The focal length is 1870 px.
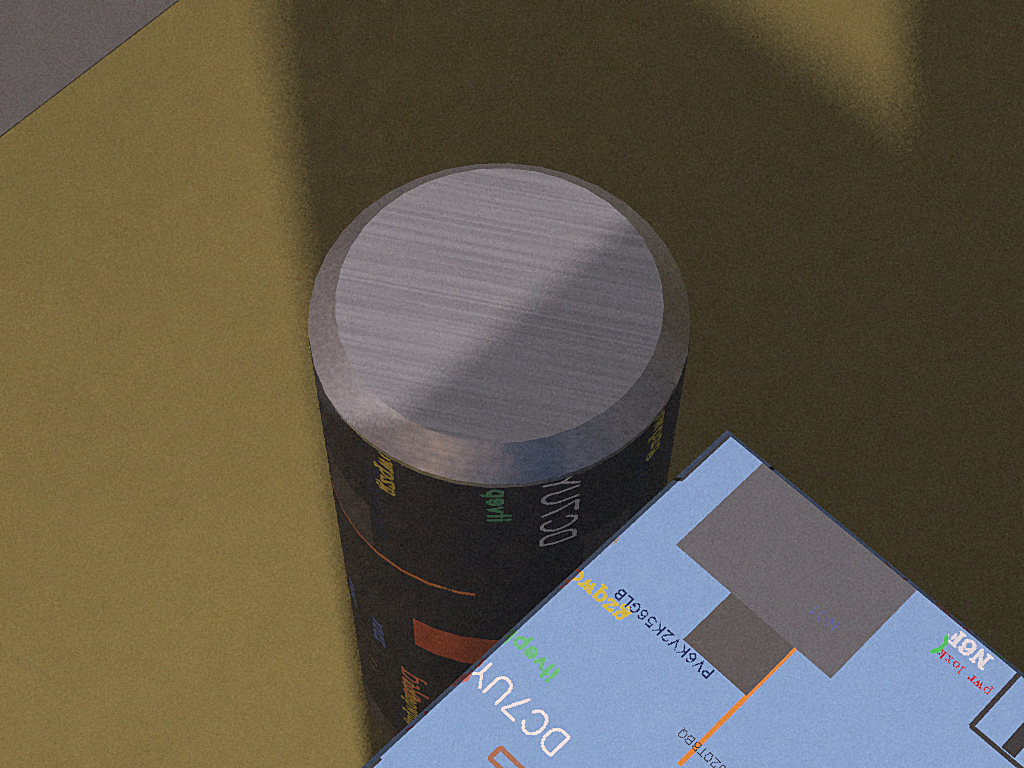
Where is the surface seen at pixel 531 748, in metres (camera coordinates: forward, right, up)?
(0.190, 0.002, -0.037)

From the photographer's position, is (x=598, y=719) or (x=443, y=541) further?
(x=443, y=541)

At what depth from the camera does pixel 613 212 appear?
26.4 cm

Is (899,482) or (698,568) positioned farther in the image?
(899,482)

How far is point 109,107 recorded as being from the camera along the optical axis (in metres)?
0.44

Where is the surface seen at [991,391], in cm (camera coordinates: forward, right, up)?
(40.6, 10.4, -0.2)

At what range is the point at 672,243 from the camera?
425 mm

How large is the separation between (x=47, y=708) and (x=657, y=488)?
15.1cm

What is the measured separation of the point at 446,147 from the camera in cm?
43.9

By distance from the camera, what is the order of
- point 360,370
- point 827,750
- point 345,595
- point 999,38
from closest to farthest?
point 827,750 → point 360,370 → point 345,595 → point 999,38

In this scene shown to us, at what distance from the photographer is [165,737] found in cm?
36.4

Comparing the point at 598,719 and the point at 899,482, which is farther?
the point at 899,482

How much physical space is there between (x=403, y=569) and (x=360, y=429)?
0.116ft

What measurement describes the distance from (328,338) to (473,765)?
0.08 metres

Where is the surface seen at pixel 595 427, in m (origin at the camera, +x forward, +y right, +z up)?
(0.247, 0.011, -0.006)

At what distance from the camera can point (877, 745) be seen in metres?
0.19

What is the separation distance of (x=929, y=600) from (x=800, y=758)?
0.076ft

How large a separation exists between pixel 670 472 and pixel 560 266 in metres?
0.14

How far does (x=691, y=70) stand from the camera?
451mm

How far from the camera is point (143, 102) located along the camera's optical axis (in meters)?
0.45

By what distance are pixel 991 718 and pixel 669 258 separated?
0.305 ft

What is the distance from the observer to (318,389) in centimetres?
26.0

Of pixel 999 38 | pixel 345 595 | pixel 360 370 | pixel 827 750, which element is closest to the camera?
pixel 827 750
